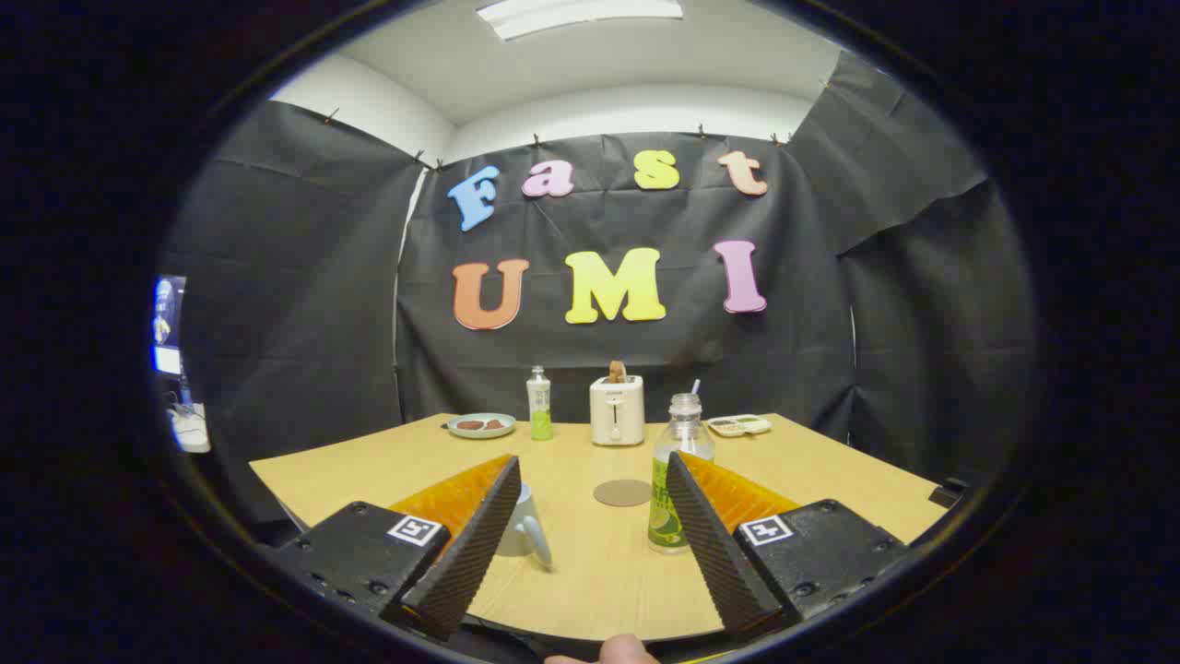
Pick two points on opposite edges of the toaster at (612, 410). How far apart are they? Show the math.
Actual size ≈ 12.4 cm
Edge pixels: (590, 412), (644, 409)
Apparent size = √((644 − 590)² + (412 − 409)²) = 54 px
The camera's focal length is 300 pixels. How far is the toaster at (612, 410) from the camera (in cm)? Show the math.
Depth = focal length × actual size ÷ apparent size = 300 × 12.4 ÷ 54 = 68.9 cm
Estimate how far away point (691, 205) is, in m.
0.995
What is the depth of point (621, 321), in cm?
97.0
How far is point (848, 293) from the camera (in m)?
0.780
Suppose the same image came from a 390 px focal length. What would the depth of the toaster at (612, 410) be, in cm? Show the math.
Depth = focal length × actual size ÷ apparent size = 390 × 12.4 ÷ 54 = 89.6 cm
